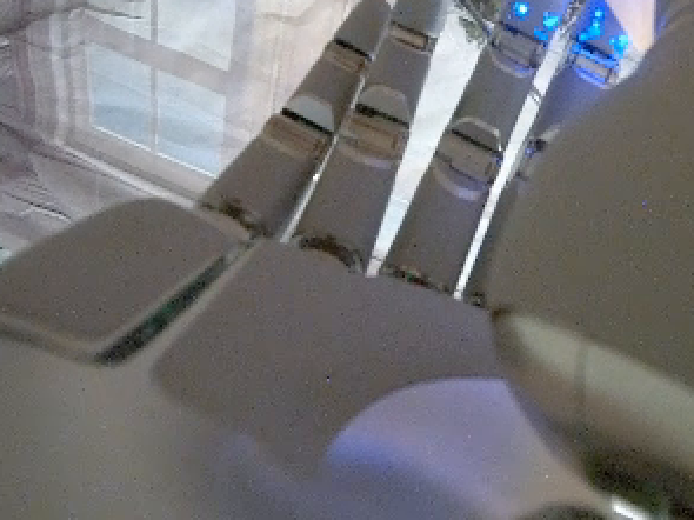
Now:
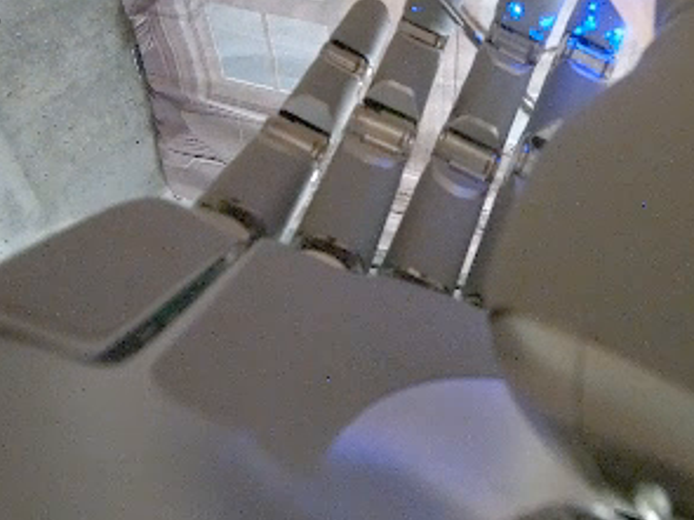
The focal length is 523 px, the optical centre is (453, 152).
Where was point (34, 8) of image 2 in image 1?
out of view
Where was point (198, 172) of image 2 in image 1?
[34, 223]
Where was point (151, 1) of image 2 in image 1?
[21, 25]
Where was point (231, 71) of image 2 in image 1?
[102, 121]
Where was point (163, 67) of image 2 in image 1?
[18, 99]
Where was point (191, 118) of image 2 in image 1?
[40, 162]
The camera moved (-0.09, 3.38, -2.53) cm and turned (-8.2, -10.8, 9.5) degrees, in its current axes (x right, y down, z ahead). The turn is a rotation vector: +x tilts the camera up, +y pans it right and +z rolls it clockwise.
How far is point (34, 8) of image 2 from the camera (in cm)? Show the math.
In image 1: out of view, so can't triangulate
Depth: about 64.0 cm
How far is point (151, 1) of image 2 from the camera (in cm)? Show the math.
In image 1: (21, 25)
Lens distortion: small, but non-square pixels can throw off triangulation
Depth: about 70.2 cm
